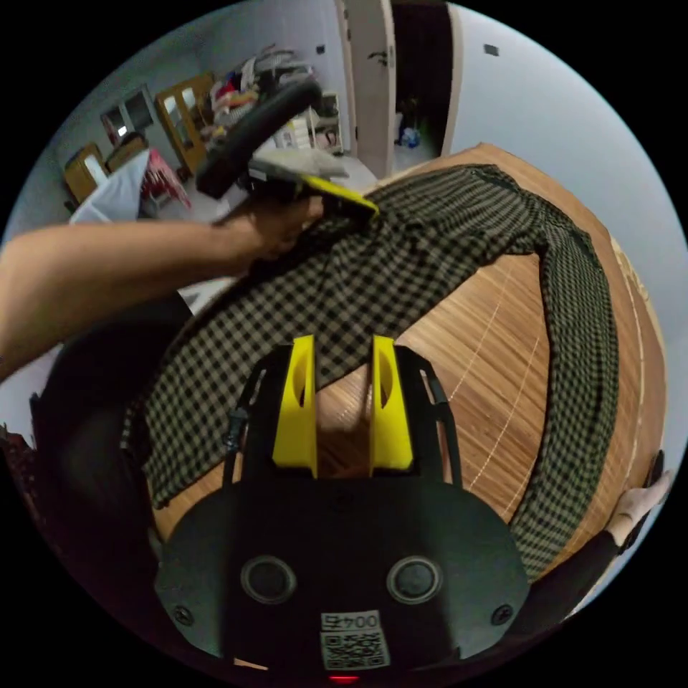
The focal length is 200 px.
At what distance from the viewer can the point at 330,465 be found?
15.3 centimetres

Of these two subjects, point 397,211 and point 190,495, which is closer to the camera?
point 190,495

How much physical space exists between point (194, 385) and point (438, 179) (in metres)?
0.540

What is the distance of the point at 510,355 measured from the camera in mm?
176

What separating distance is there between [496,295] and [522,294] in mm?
53

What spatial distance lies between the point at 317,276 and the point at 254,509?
21.0cm

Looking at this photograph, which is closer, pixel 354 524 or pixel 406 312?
pixel 354 524

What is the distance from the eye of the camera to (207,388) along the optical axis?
17.6 cm

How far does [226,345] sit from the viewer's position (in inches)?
7.48

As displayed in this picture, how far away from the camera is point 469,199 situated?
0.915ft

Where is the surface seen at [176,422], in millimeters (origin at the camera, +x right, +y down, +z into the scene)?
(-185, 80, 165)

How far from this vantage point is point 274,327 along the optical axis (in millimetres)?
194

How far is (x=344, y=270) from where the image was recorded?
212 mm

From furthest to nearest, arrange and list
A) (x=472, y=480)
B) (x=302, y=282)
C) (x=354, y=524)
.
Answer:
(x=302, y=282) → (x=472, y=480) → (x=354, y=524)

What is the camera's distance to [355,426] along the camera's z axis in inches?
6.46

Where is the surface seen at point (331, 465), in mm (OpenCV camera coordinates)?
(-12, 98, 153)

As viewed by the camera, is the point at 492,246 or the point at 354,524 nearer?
the point at 354,524

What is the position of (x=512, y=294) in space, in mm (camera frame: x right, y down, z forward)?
(219, -72, 203)

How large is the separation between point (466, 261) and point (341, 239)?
0.162 m

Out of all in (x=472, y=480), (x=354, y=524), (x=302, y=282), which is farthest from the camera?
(x=302, y=282)

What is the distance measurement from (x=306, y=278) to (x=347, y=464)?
0.189 m

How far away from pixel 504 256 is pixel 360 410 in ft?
0.996

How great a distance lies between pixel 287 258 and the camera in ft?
0.723
